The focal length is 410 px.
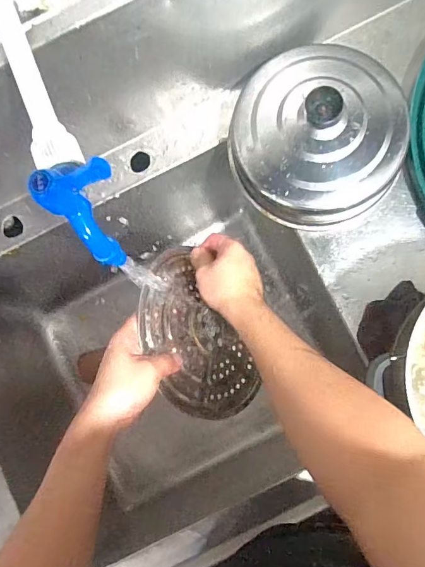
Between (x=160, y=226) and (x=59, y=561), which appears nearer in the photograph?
(x=59, y=561)

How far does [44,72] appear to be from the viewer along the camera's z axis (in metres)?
0.447

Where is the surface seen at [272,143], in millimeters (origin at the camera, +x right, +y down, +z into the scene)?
(77, -172, 532)

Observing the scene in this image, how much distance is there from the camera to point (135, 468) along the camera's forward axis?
778mm

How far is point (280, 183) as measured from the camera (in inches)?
20.64

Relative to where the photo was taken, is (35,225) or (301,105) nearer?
(301,105)

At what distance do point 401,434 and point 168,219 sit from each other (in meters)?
0.612

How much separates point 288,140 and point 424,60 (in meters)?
0.241

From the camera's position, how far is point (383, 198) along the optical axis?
1.803 feet

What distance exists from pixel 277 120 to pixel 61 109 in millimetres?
256

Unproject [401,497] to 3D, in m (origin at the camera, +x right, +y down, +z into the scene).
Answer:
(0.137, 0.155, 0.278)

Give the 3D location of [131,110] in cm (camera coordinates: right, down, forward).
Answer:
(-10.4, -22.1, 57.2)

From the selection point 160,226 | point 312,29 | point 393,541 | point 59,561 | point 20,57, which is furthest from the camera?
point 160,226

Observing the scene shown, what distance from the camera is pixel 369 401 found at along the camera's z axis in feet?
1.089

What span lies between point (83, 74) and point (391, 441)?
475 millimetres

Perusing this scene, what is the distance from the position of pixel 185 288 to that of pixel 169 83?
263mm

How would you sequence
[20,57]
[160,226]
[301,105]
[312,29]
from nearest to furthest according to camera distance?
[20,57], [301,105], [312,29], [160,226]

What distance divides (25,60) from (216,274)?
0.266m

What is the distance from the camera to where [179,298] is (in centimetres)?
51.6

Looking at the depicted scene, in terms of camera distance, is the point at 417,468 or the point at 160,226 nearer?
the point at 417,468

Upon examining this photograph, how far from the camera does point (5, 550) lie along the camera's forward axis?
1.132 ft

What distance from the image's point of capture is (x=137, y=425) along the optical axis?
78.3cm

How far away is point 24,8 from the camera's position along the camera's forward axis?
1.450 feet
